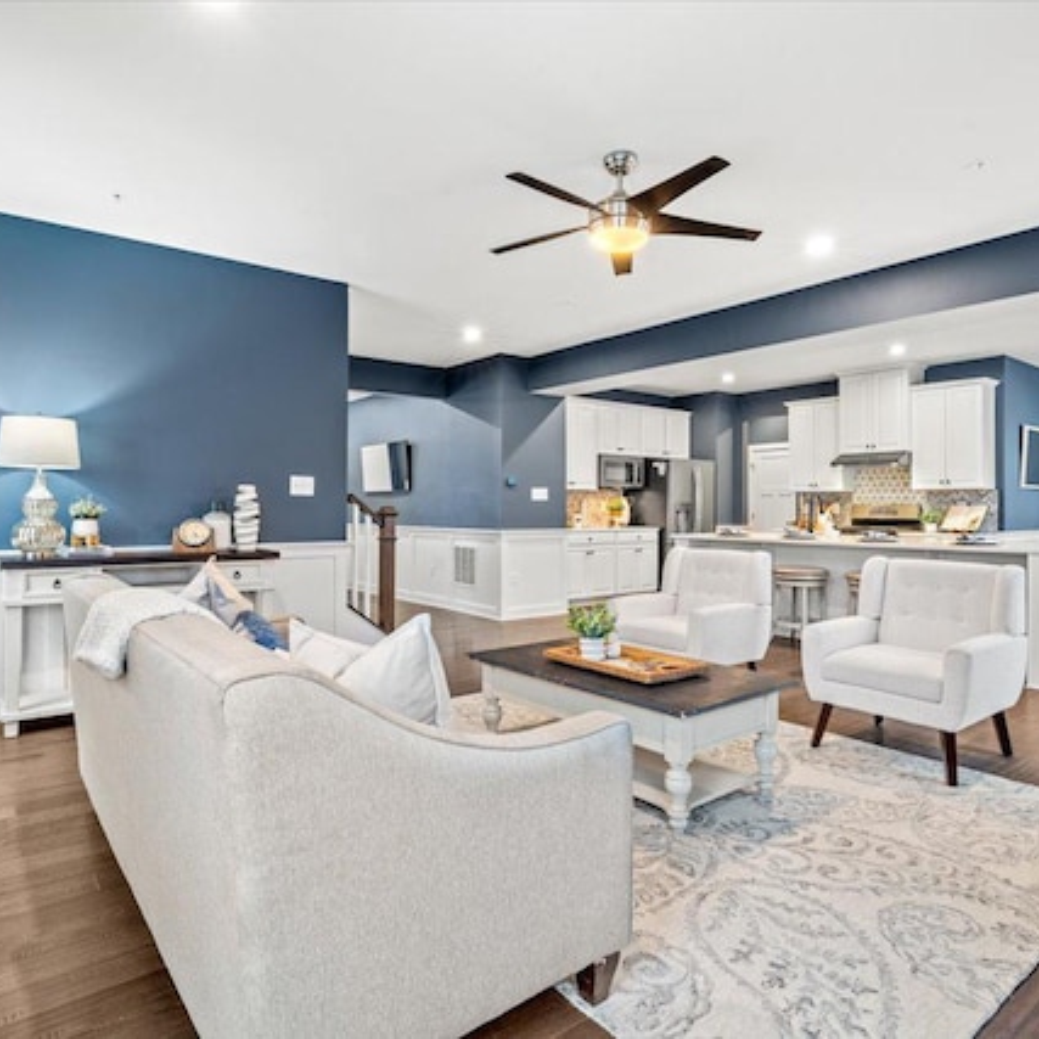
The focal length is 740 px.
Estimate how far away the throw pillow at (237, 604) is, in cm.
237.5
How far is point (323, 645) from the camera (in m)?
1.982
